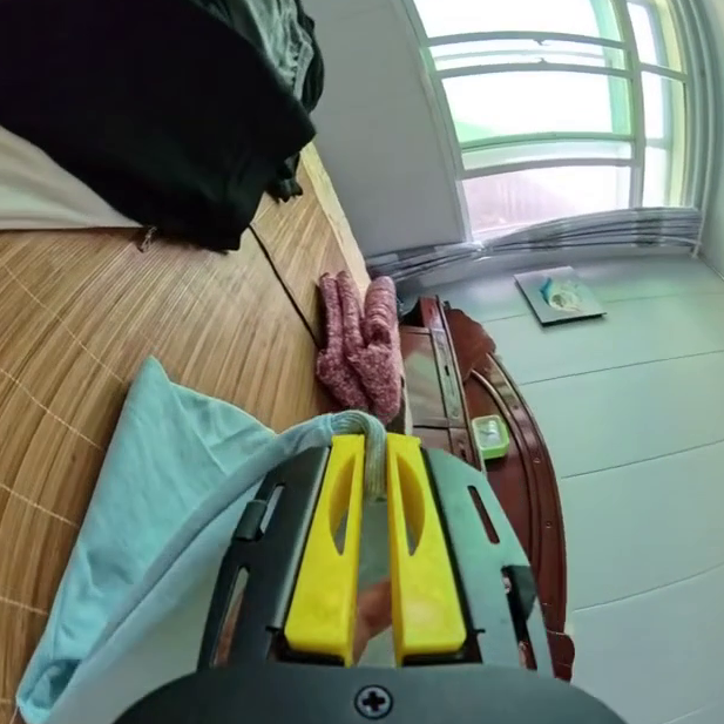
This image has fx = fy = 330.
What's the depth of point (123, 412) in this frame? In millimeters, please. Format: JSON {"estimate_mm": 279}
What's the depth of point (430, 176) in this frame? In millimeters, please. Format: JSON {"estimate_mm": 2243}
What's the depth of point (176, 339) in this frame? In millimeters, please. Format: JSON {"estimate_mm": 405}
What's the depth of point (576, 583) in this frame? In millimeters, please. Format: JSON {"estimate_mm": 1005}
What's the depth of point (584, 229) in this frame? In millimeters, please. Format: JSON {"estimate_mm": 2361}
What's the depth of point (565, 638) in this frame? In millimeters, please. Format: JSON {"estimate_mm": 826}
